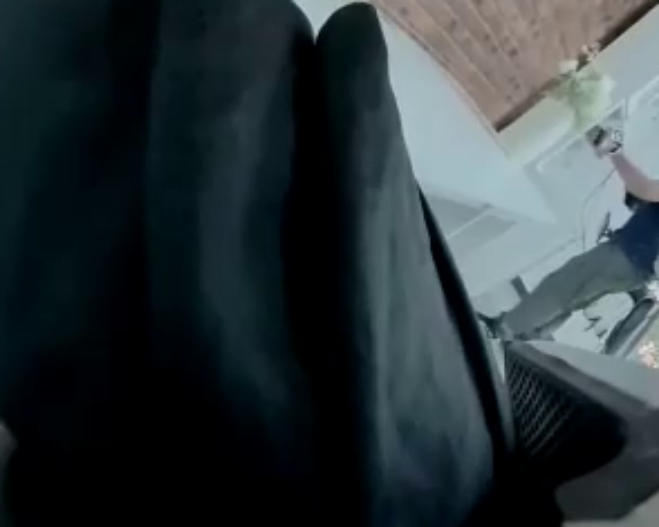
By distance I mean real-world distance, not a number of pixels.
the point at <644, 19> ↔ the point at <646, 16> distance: 1.6 centimetres
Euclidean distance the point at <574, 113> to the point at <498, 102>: 74.9 centimetres
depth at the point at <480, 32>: 87.0 centimetres
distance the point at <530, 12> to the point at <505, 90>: 42.8 centimetres
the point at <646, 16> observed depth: 84.8 centimetres
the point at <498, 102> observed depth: 129.8 centimetres
